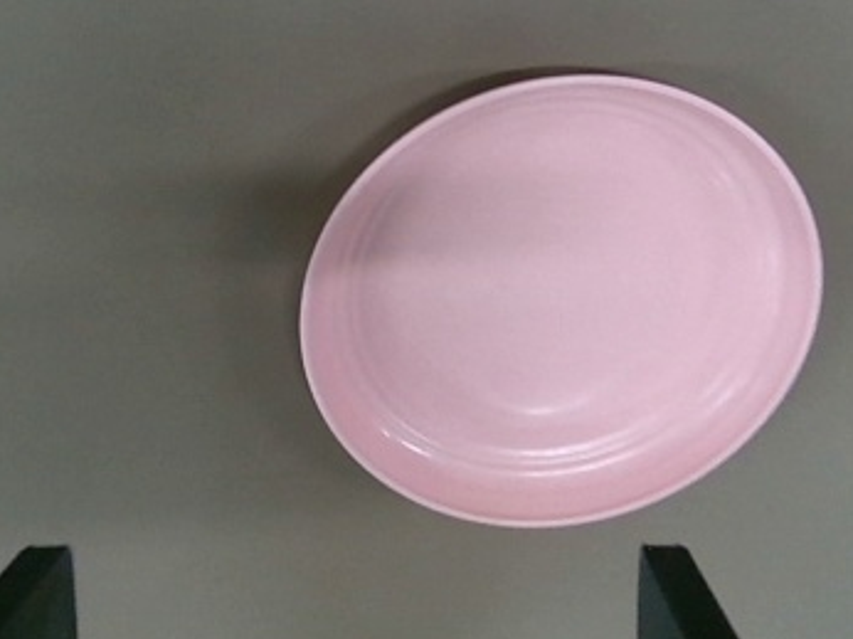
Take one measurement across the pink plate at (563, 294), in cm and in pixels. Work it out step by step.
Real span ≈ 19.8 cm
Edges: (304, 299), (819, 299)
Span in the image = 819 - 304 = 515 px
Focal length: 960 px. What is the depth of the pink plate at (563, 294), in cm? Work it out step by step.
Depth = focal length * real span / span in the image = 960 * 19.8 / 515 = 36.9 cm
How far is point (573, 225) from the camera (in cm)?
36.7
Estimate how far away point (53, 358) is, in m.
0.373
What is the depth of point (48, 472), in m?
0.396
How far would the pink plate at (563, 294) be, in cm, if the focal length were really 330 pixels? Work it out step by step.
Depth = focal length * real span / span in the image = 330 * 19.8 / 515 = 12.7 cm
